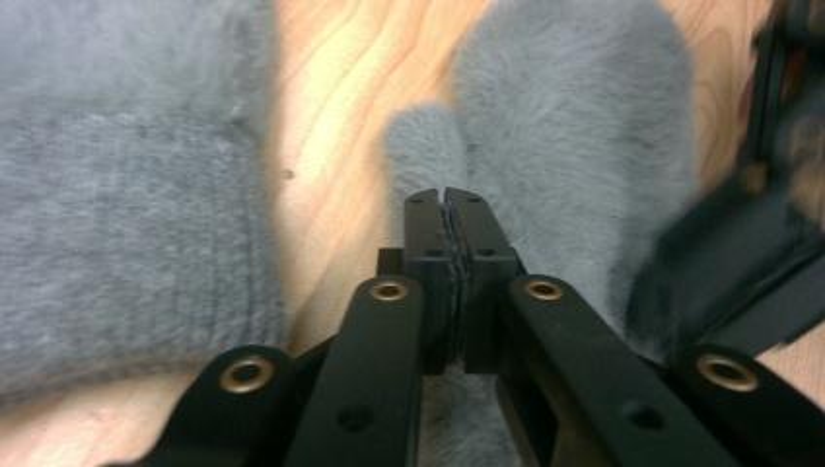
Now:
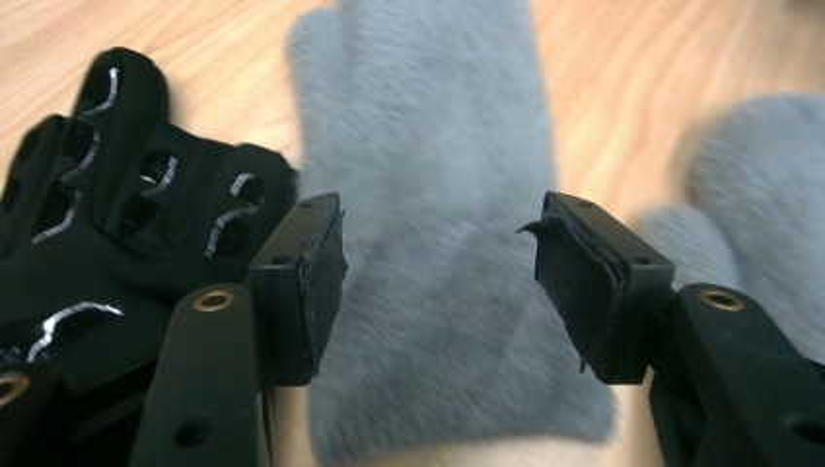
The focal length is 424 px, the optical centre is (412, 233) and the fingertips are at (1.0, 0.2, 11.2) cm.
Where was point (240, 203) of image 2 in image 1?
out of view
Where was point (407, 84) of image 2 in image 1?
out of view
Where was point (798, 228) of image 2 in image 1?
[518, 106]
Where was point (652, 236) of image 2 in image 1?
[387, 134]
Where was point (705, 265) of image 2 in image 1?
[431, 159]
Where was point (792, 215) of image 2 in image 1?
[516, 92]
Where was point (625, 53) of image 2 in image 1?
out of view
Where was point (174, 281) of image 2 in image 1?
out of view
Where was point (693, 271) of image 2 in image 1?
[418, 167]
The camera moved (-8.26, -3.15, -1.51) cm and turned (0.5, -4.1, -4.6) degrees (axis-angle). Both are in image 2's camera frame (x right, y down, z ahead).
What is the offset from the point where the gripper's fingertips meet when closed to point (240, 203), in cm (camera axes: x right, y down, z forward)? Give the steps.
In image 1: out of view, so can't triangulate
Depth by eye ≈ 13.7 cm
Right of the camera = (x − centre x) × depth / focal length = (240 − 412) × 13.7 / 424 = -5.6 cm
Down from the camera = (y − centre y) × depth / focal length = (203 − 233) × 13.7 / 424 = -1.0 cm
Offset = (right, down, depth) − fingertips = (-5.6, -1.0, 13.7) − (1.0, 0.2, 11.2) = (-6.6, -1.2, 2.5) cm
Is that point where the fingertips would close? no
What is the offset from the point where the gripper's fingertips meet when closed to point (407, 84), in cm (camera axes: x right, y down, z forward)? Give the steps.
In image 1: out of view, so can't triangulate
Depth by eye ≈ 16.6 cm
Right of the camera = (x − centre x) × depth / focal length = (407 − 412) × 16.6 / 424 = -0.2 cm
Down from the camera = (y − centre y) × depth / focal length = (84 − 233) × 16.6 / 424 = -5.8 cm
Offset = (right, down, depth) − fingertips = (-0.2, -5.8, 16.6) − (1.0, 0.2, 11.2) = (-1.2, -6.0, 5.4) cm
Is that point where the fingertips would close? no
